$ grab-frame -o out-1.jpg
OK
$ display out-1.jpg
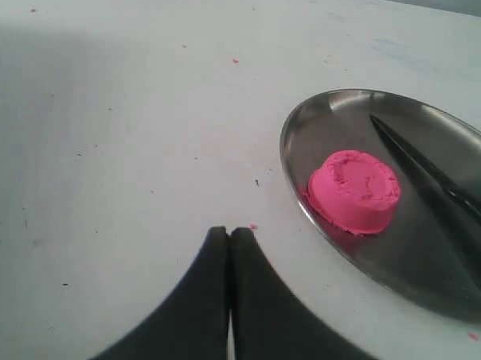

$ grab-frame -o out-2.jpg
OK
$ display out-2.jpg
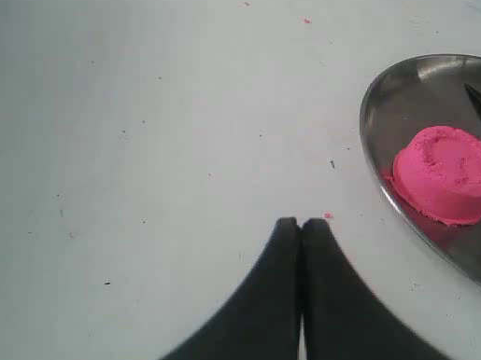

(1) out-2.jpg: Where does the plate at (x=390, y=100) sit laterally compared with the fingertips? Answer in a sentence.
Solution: For the fingers to line up with the plate at (x=390, y=100), the hand should shift 0.079 m to the right.
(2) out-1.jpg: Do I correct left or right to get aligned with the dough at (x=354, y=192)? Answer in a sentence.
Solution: The lateral correction needed for the dough at (x=354, y=192) is to the right.
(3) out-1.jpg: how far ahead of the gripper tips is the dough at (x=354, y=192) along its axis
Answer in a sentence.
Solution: Looking down the gripper's axis, the fingertips are behind the dough at (x=354, y=192) by 0.170 m.
